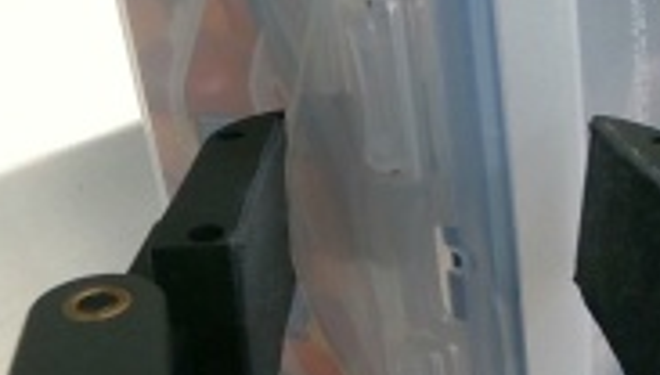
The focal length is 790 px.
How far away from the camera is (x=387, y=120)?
0.113 meters

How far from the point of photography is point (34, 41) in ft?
1.413

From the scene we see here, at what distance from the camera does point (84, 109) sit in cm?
42.4

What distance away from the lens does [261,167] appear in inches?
3.94

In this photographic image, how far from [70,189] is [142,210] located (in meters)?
0.036

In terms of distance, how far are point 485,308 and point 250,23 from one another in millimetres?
63

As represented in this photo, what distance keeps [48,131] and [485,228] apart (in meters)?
0.340

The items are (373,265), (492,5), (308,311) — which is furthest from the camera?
(308,311)

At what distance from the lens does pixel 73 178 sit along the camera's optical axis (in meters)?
0.398

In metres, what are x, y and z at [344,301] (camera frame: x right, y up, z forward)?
(0.003, -0.021, 0.145)

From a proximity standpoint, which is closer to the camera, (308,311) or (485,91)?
(485,91)

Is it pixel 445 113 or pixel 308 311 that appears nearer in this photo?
pixel 445 113

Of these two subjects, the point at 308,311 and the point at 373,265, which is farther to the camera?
the point at 308,311

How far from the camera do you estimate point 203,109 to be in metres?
0.164

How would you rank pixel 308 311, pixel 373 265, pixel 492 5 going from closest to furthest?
pixel 492 5
pixel 373 265
pixel 308 311

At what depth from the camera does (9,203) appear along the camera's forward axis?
0.373m

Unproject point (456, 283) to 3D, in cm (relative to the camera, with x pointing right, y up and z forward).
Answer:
(1.9, -1.4, 11.7)

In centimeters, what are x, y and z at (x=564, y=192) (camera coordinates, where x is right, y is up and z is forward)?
(4.6, -0.1, 14.9)

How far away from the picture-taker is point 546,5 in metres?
0.138

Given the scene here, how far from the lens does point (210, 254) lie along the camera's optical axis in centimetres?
8.2

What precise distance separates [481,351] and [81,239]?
29.7 cm

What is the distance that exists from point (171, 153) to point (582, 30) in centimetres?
9.2
